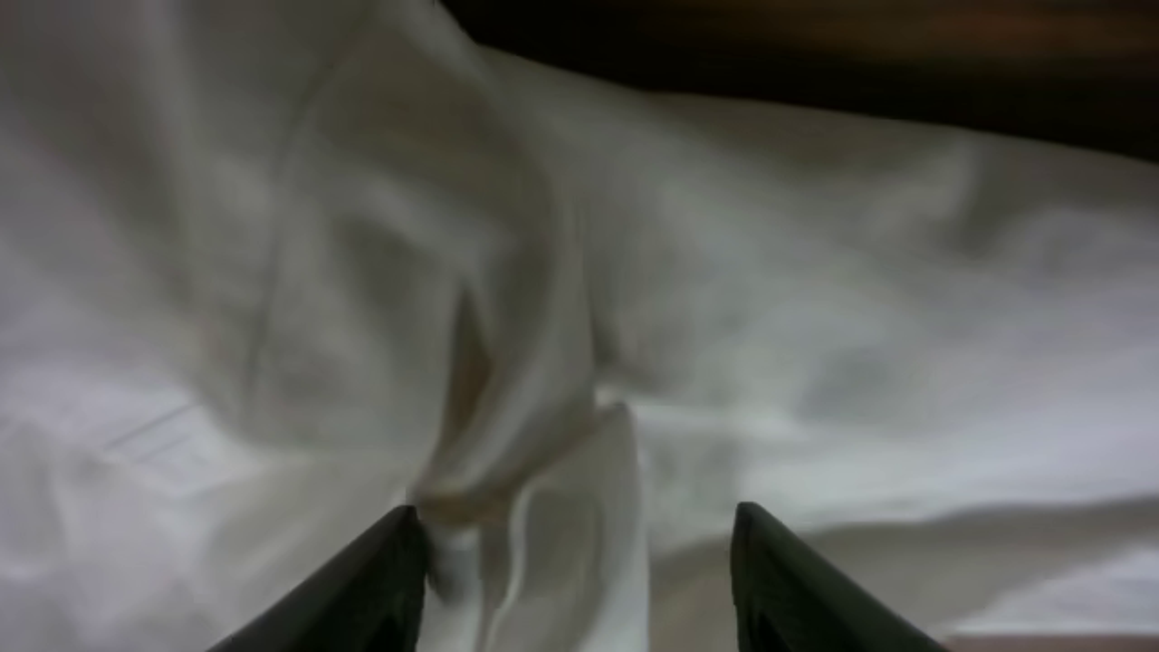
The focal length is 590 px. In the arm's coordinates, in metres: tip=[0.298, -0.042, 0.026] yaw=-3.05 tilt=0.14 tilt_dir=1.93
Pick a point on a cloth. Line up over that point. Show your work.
Cloth: pixel (500, 290)
Where the gripper would land: (573, 442)
Offset right in the image: about -0.011 m
Offset up in the image: about 0.030 m
Image right, in the arm's axes = (cos(yaw), sin(yaw)) = (cos(-3.05), sin(-3.05)) = (-0.996, -0.091)
Image up, in the arm's axes = (-sin(yaw), cos(yaw)) = (0.091, -0.996)
Move = offset right * image right + offset up * image up = -0.011 * (-0.996, -0.091) + 0.030 * (0.091, -0.996) = (0.014, -0.029) m
Target = tip + move = (0.298, -0.042) + (0.014, -0.029) = (0.312, -0.071) m
Distance to move = sqrt(0.014^2 + (-0.029)^2) = 0.032 m
Already lined up (within 0.02 m)? 0.032 >= 0.02, so no
